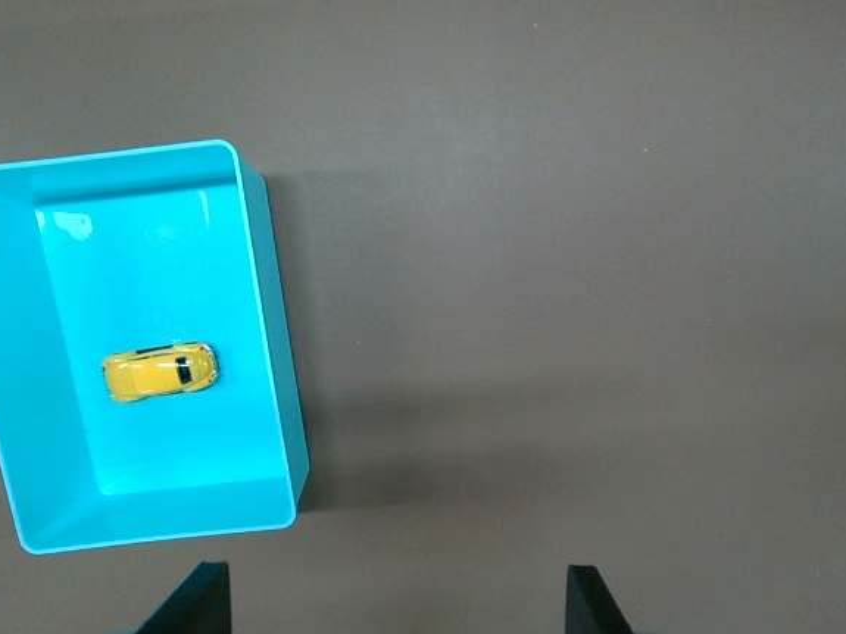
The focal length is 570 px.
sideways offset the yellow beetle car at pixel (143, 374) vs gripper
left: 261 mm

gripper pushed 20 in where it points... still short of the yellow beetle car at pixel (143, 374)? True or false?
false

